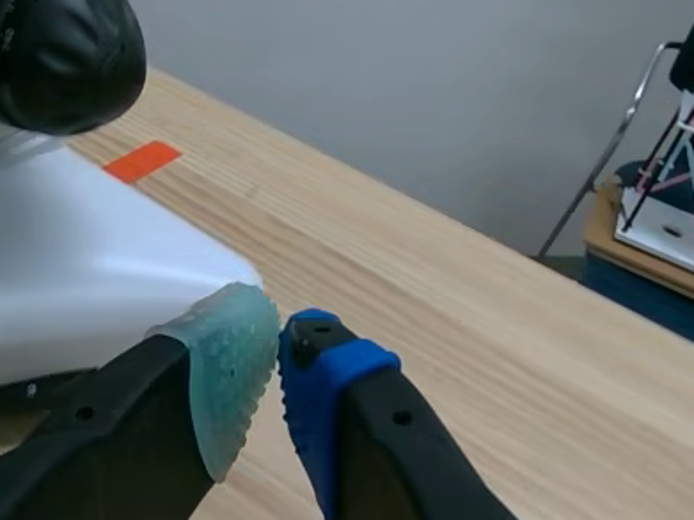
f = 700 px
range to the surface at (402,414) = 3.5 inches
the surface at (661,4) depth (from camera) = 43.8 inches
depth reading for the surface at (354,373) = 3.9 inches
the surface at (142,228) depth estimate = 10.2 inches
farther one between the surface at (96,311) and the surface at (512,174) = The surface at (512,174)
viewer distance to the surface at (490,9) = 45.1 inches
